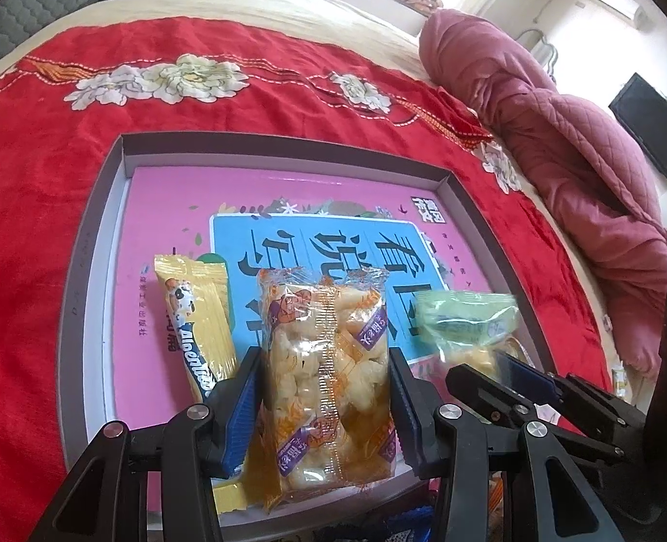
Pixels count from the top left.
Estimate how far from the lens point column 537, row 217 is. I'd say 411 millimetres.
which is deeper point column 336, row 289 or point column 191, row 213 Looks like point column 191, row 213.
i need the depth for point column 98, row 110 It's 177 millimetres away.
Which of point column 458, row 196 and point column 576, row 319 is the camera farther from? Point column 576, row 319, I'd say.
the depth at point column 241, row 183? About 198 millimetres.
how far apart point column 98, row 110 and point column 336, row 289 ~273 millimetres
